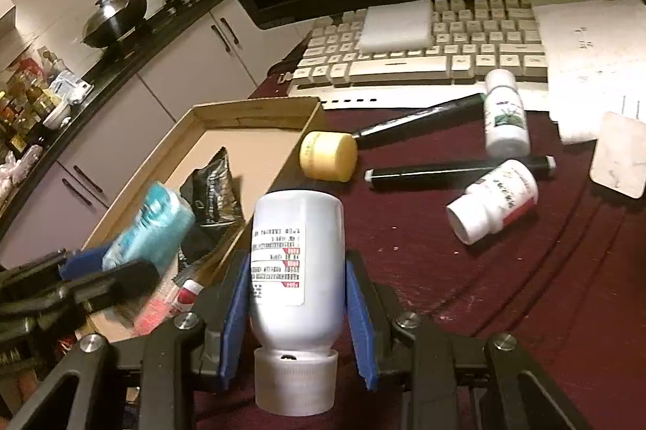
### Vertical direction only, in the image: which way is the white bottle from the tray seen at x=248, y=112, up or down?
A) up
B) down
B) down

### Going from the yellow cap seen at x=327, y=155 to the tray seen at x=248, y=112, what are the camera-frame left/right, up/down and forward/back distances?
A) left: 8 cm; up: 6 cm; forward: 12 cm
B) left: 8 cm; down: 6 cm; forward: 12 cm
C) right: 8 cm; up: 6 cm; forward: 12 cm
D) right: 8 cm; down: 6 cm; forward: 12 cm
A) left: 8 cm; up: 6 cm; forward: 12 cm

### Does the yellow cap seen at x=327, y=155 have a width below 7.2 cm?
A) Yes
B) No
A) Yes

